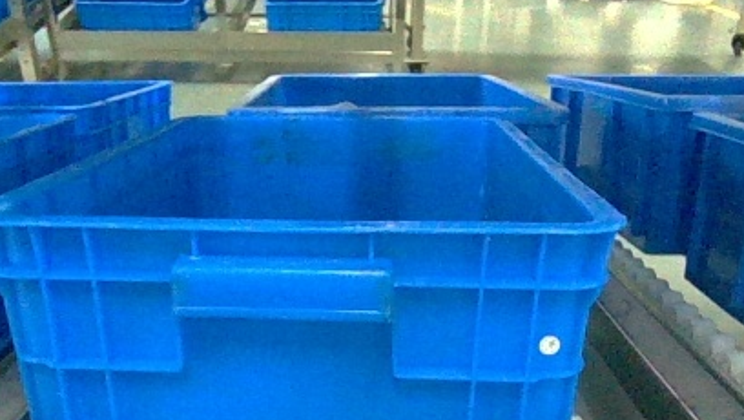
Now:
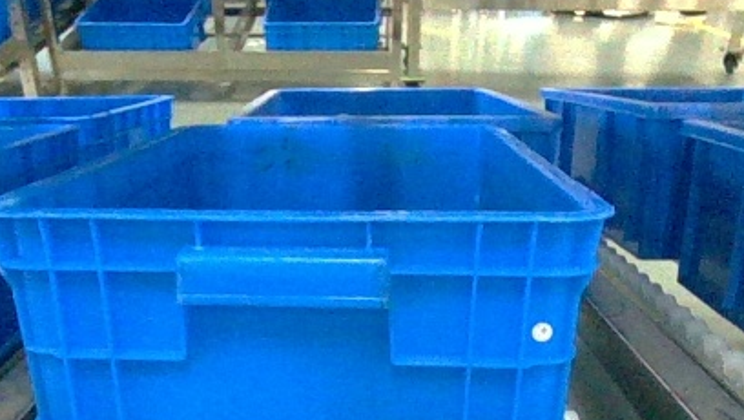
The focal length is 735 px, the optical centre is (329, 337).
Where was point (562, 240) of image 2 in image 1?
[571, 252]
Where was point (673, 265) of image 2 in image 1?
[681, 260]
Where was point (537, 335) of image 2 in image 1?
[544, 348]
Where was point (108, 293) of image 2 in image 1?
[102, 303]
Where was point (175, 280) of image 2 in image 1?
[171, 291]
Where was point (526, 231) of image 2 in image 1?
[534, 243]
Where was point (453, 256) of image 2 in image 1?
[458, 268]
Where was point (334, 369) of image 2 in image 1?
[335, 382]
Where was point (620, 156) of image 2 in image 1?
[628, 147]
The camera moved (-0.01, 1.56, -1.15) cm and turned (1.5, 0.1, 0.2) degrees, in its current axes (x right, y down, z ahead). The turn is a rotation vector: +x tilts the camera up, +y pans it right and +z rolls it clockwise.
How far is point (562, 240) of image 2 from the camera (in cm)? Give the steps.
Match in image 1: (571, 252)
Lens distortion: small
Corrected for the turn = (571, 252) rotated by (-1.5, -0.1, -0.2) degrees = (569, 271)
Shift in y = 271 − 240 = 31 px
Pixels from centre = 271 − 337 = -66 px
Depth = (focal length × move down − pixels from centre × move ahead) ÷ shift = (735 × 1.56 − (-66) × (-1.15)) ÷ 31 = (1146.6 − 75.9) ÷ 31 = 1070.7 ÷ 31 = 34.5 cm
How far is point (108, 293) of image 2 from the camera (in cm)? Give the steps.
Match in image 1: (102, 303)
Lens distortion: small
Corrected for the turn = (102, 303) rotated by (-1.5, -0.1, -0.2) degrees = (101, 323)
Shift in y = 323 − 293 = 30 px
Pixels from centre = 323 − 337 = -14 px
Depth = (focal length × move down − pixels from centre × move ahead) ÷ shift = (735 × 1.56 − (-14) × (-1.15)) ÷ 30 = (1146.6 − 16.1) ÷ 30 = 1130.5 ÷ 30 = 37.7 cm
